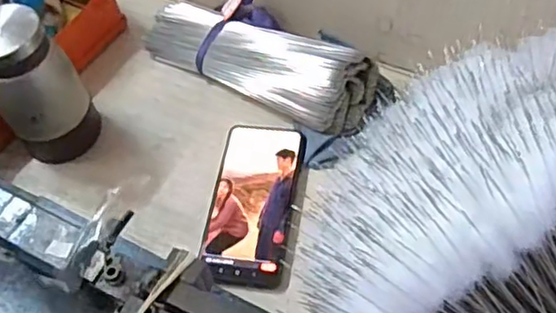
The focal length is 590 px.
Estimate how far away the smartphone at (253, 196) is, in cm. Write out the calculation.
Edges: (266, 126), (237, 285)
Real size across the line of sight ≈ 15.2 cm
Size in pixels = √((266 − 237)² + (285 − 126)²) = 162 px
Depth = focal length × real size / size in pixels = 590 × 15.2 / 162 = 55.4 cm
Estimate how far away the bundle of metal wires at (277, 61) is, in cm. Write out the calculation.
Edges: (145, 38), (375, 100)
Real size across the line of sight ≈ 25.5 cm
Size in pixels = √((375 − 145)² + (100 − 38)²) = 238 px
Depth = focal length × real size / size in pixels = 590 × 25.5 / 238 = 63.2 cm
